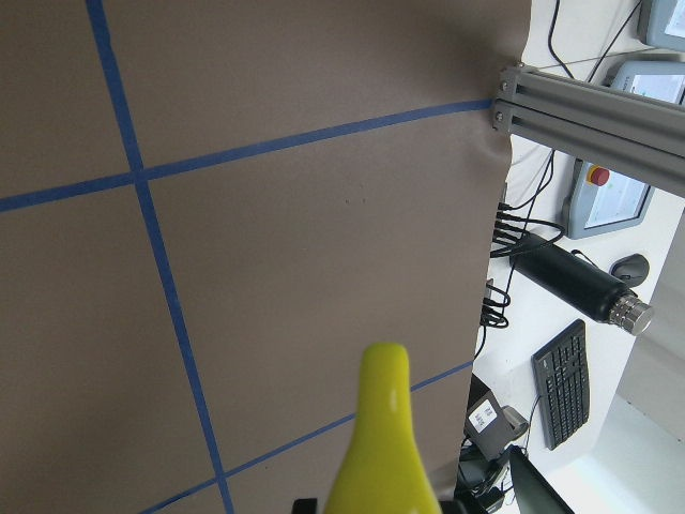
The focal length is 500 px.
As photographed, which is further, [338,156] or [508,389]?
[508,389]

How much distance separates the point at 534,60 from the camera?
68.2 cm

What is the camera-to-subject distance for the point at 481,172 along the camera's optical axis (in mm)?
578

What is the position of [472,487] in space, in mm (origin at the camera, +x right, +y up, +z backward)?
(295, -520, -1128)

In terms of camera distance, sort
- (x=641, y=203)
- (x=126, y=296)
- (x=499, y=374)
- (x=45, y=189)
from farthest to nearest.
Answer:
1. (x=499, y=374)
2. (x=641, y=203)
3. (x=126, y=296)
4. (x=45, y=189)

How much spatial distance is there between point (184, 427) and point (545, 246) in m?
0.61

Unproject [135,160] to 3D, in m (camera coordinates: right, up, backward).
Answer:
(-0.161, 0.077, -0.386)

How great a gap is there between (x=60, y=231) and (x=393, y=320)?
0.39 m

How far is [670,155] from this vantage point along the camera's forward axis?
395 mm

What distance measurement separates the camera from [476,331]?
73.0 cm

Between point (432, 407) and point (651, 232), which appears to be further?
point (651, 232)

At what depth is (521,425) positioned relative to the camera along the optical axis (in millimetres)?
1102

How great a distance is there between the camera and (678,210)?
108.3 centimetres

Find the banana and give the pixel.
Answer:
(380,429)

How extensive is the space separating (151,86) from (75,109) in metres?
0.06

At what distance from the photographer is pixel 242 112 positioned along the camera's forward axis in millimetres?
410

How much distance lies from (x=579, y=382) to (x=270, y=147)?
1.11m

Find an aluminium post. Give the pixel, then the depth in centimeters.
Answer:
(589, 106), 44.3 centimeters

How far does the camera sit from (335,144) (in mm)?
467
